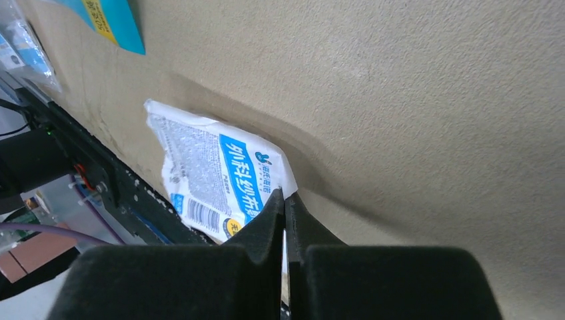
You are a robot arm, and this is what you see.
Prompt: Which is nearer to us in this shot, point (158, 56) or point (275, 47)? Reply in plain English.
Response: Between point (275, 47) and point (158, 56), the nearer to the camera turns out to be point (275, 47).

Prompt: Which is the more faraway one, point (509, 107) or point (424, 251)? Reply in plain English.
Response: Between point (509, 107) and point (424, 251), the one lying at greater depth is point (509, 107).

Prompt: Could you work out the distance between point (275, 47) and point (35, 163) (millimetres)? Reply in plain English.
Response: Point (35, 163) lies at a distance from point (275, 47) of about 341 millimeters.

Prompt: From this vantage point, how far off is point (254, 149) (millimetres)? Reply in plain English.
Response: Along the camera's viewing axis, point (254, 149) is 141 millimeters out.

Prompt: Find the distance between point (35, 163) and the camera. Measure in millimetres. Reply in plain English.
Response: Point (35, 163) appears at a camera distance of 319 millimeters.

